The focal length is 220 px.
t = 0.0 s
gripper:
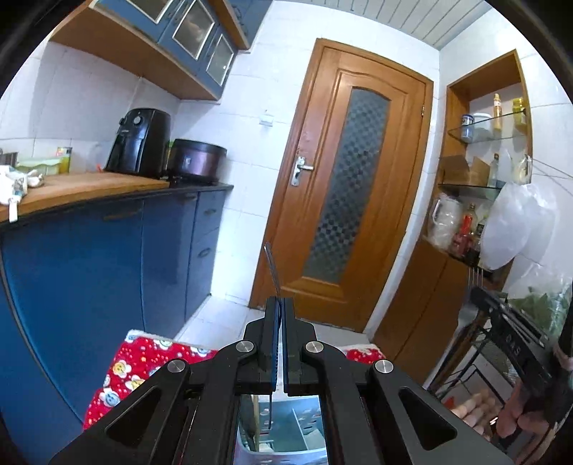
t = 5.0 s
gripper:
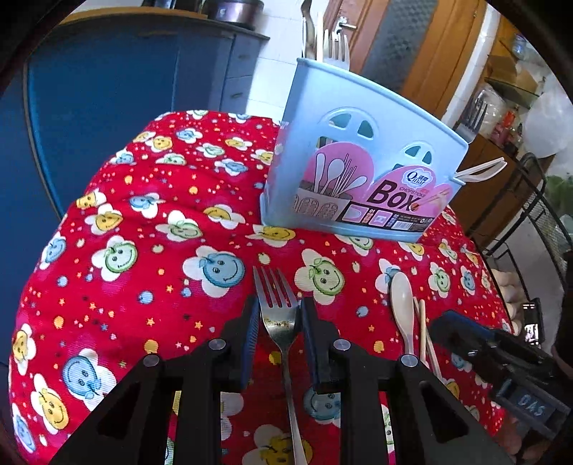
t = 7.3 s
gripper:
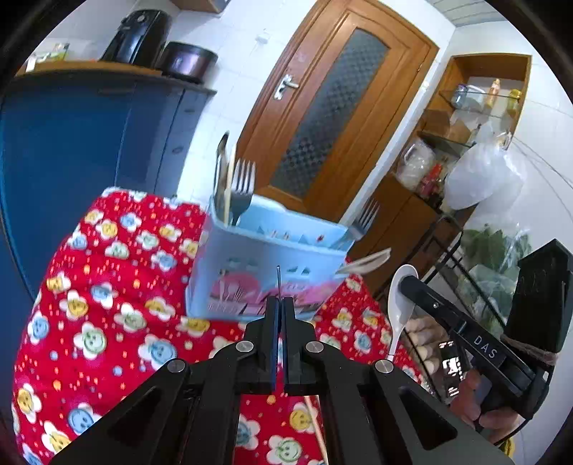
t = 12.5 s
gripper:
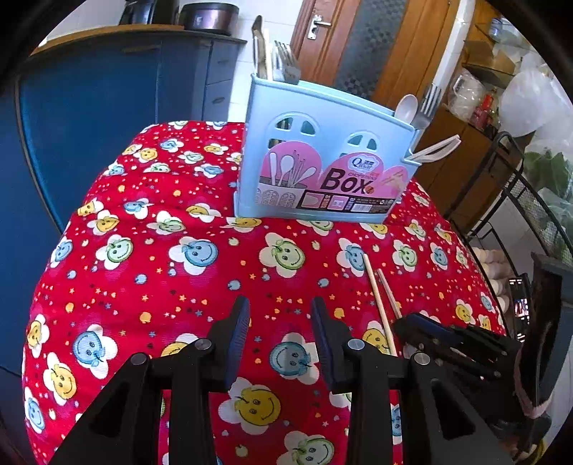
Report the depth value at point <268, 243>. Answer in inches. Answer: about 7.5 inches
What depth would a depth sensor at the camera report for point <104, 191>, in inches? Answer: about 8.0 inches
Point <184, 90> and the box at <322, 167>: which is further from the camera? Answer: point <184, 90>
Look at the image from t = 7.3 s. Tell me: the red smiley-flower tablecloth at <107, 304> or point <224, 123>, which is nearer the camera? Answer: the red smiley-flower tablecloth at <107, 304>
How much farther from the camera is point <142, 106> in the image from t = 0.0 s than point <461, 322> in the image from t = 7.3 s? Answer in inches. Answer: 28.8 inches
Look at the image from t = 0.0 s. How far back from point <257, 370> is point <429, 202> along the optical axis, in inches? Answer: about 41.3 inches
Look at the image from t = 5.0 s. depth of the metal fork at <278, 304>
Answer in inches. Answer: about 4.8 inches
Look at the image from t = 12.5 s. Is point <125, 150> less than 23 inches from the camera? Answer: yes
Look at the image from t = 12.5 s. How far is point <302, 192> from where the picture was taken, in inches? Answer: about 7.8 inches
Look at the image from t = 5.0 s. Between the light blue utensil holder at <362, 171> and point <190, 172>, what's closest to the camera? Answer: the light blue utensil holder at <362, 171>
